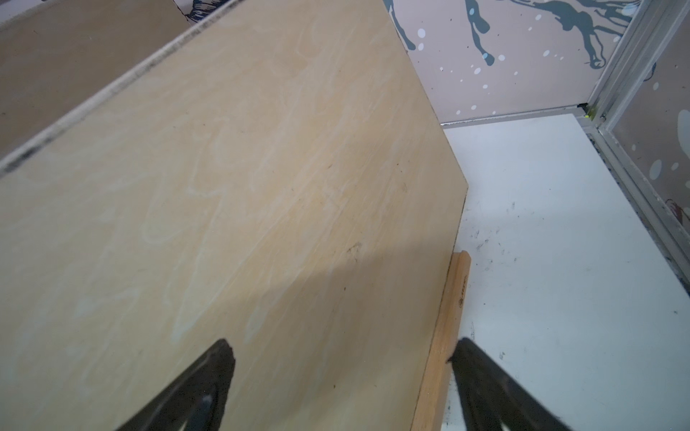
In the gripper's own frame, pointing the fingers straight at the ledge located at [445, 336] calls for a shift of 10.6 cm right and 13.2 cm down.
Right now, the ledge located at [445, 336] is 20.2 cm from the gripper tips.
